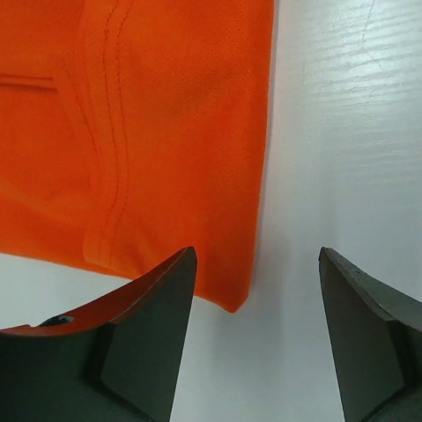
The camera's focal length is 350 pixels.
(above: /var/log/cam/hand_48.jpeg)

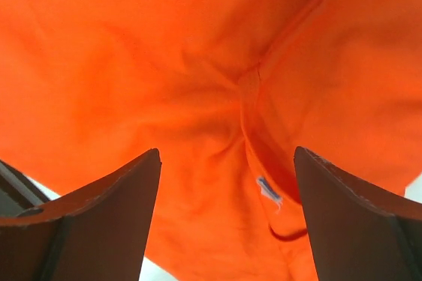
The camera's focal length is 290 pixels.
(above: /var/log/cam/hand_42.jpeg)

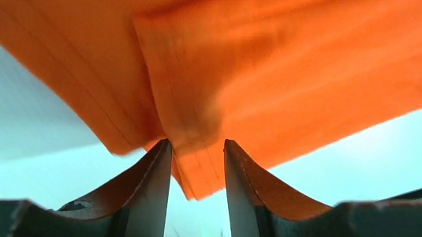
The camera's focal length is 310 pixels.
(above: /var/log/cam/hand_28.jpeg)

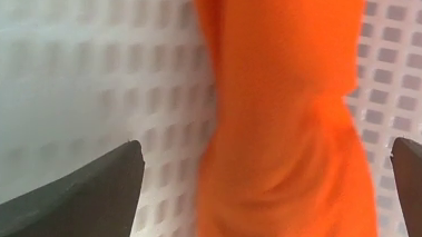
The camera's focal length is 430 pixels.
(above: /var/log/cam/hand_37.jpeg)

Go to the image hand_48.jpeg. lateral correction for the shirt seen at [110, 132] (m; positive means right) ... -0.08
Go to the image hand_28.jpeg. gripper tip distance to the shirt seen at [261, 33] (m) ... 0.06
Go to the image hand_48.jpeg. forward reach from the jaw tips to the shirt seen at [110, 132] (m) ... 0.07
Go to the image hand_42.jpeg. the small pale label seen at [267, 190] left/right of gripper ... right
